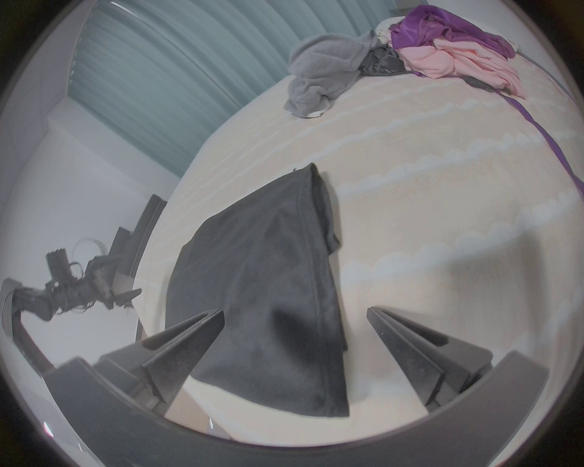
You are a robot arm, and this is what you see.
Of pixel column 371, row 119 and pixel column 257, row 127, which is a longer way from the camera?
[A] pixel column 371, row 119 [B] pixel column 257, row 127
-> [B] pixel column 257, row 127
Which is nearer to the camera, would you say: pixel column 318, row 351 or pixel column 182, row 193?
[A] pixel column 318, row 351 [B] pixel column 182, row 193
-> [A] pixel column 318, row 351
Distance, pixel column 257, row 127 to pixel column 318, row 351?
[A] 51.9 cm [B] 13.1 cm [C] 26.1 cm
-> [A] 51.9 cm
what depth is pixel column 153, row 263 at
[A] 31.4 cm [B] 12.8 cm [C] 20.1 cm [D] 49.2 cm
-> [D] 49.2 cm
Tell me the distance between pixel column 255, row 152 and pixel column 153, row 263.
[A] 13.8 cm [B] 58.3 cm [C] 28.3 cm
-> [B] 58.3 cm
Quick one: depth of pixel column 431, row 250?
[A] 17.4 cm [B] 8.3 cm
-> [B] 8.3 cm
